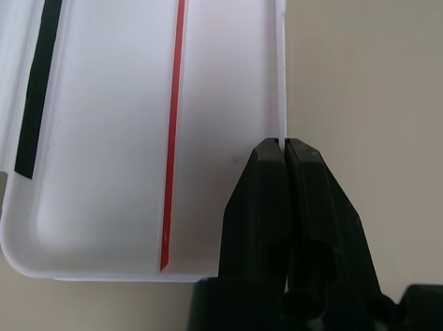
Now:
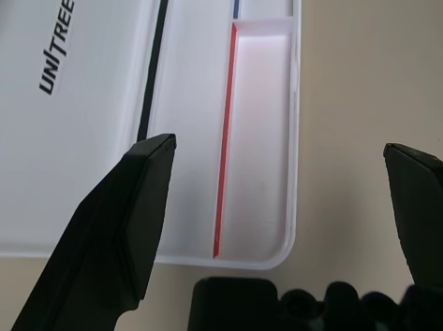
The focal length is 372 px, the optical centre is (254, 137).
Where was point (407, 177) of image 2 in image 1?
on the gripper
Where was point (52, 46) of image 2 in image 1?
out of view
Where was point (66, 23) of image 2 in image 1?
out of view
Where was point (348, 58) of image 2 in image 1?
out of view
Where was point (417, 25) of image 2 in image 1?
out of view
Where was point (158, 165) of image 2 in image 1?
on the gripper
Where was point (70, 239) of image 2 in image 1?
on the gripper
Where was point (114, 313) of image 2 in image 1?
on the gripper
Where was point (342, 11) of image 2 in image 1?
out of view
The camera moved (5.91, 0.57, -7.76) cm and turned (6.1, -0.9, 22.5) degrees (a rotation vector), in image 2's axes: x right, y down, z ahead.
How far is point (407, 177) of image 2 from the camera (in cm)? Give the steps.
In image 1: it moves with the camera, so can't triangulate
Estimated depth ≈ 10.5 cm
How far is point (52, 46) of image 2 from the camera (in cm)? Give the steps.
In image 1: out of view, so can't triangulate
Estimated depth ≈ 18.0 cm
